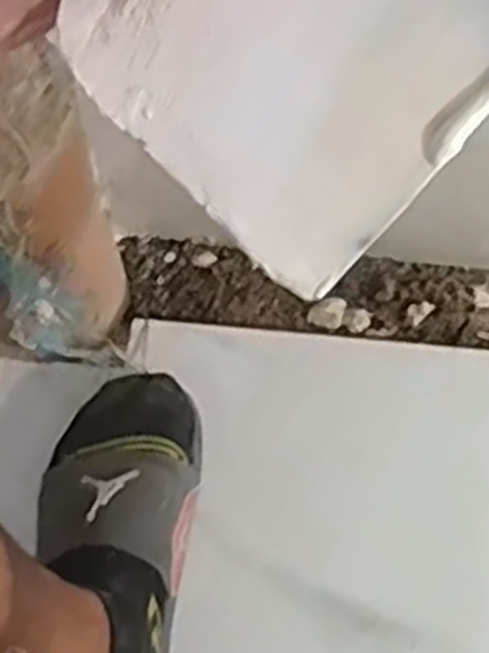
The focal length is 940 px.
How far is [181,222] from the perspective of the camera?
0.764 metres

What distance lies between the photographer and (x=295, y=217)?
21.0cm

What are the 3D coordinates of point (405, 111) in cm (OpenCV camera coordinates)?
(3.7, -4.9, 21.2)

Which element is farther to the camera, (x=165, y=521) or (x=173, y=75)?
(x=165, y=521)

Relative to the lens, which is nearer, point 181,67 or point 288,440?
point 181,67

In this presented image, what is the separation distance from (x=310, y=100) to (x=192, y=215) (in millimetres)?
551

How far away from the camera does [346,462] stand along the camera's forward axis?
2.332 feet

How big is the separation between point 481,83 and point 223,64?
0.060 meters

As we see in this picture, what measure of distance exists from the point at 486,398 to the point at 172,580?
10.29 inches

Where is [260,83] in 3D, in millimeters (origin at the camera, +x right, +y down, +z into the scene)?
(4, -55, 211)

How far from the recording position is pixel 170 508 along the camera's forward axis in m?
0.643

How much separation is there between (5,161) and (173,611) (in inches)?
14.20

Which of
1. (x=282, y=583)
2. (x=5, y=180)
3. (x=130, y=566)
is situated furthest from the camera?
(x=282, y=583)

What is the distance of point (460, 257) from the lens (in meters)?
0.749

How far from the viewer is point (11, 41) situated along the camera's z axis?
0.217 metres

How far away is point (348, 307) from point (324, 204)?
21.21 inches

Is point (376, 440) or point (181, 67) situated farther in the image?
point (376, 440)

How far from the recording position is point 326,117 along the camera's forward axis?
21.2cm

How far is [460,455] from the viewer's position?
0.696 meters

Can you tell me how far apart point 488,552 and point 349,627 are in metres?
0.110

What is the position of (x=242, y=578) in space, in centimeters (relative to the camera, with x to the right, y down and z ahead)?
(-0.1, 18.1, 69.9)

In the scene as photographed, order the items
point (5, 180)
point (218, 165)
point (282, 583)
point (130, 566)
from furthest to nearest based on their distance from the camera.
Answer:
1. point (282, 583)
2. point (130, 566)
3. point (5, 180)
4. point (218, 165)

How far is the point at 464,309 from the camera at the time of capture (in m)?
0.741
